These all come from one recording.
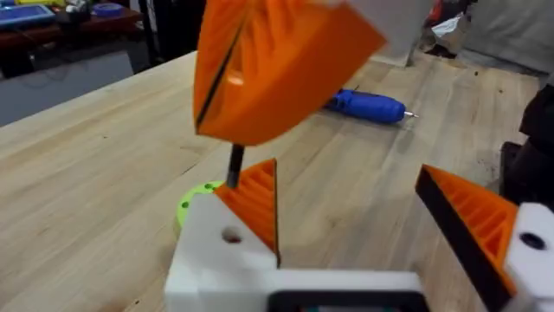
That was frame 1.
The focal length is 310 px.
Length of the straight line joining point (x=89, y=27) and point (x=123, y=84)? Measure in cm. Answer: About 89.9 cm
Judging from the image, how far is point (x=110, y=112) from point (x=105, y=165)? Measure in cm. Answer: About 15.6 cm
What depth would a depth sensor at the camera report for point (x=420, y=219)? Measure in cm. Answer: About 39.0 cm
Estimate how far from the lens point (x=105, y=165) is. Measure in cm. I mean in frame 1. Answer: About 44.5 cm
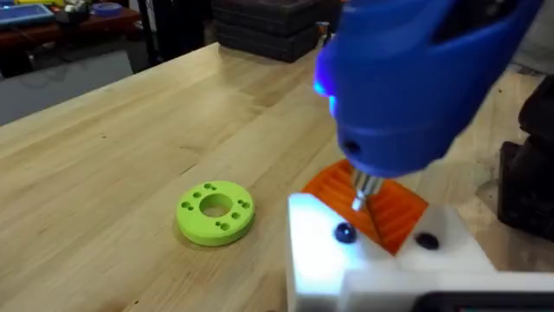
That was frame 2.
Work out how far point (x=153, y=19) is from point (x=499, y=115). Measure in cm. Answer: About 256.4 cm
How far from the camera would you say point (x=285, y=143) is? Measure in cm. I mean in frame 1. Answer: About 50.7 cm
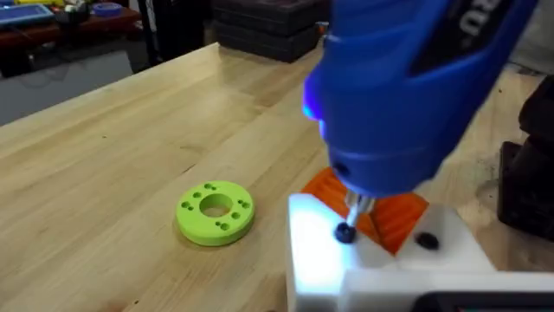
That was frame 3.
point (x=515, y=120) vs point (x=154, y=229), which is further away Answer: Point (x=515, y=120)
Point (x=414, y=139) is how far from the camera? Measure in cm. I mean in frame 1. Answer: About 53.6 cm
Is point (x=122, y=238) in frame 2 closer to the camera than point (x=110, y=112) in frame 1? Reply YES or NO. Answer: YES
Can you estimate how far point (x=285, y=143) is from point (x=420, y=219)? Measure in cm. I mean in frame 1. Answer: About 22.4 cm
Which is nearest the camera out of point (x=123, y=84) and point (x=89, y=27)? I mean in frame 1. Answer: Point (x=123, y=84)
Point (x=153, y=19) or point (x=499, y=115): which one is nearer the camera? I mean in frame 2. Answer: Point (x=499, y=115)
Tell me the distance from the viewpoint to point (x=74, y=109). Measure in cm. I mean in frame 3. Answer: About 55.9 cm
